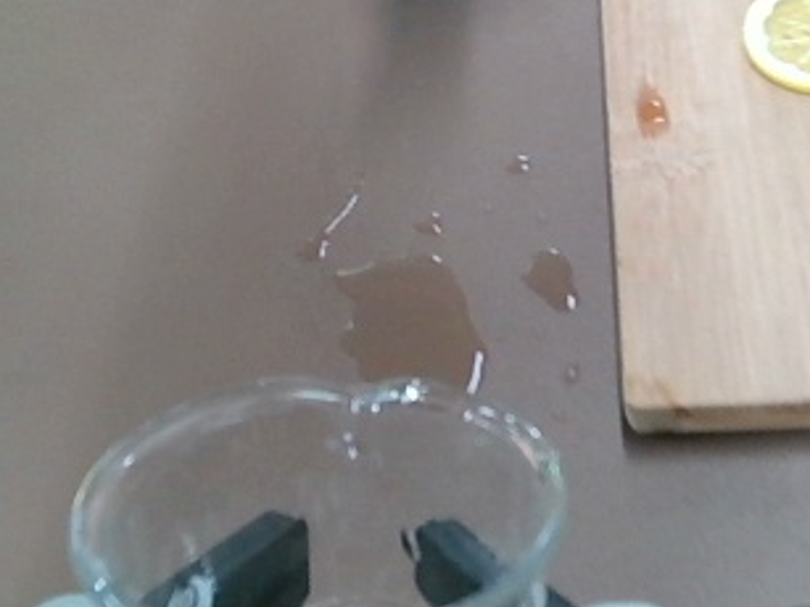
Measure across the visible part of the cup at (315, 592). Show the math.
Physical span ≈ 5.1 cm
Endpoints: (93, 592), (544, 592)
Apparent span = 544 − 93 = 451 px
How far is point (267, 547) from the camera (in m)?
0.141
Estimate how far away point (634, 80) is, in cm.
38.7
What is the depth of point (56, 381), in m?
0.381
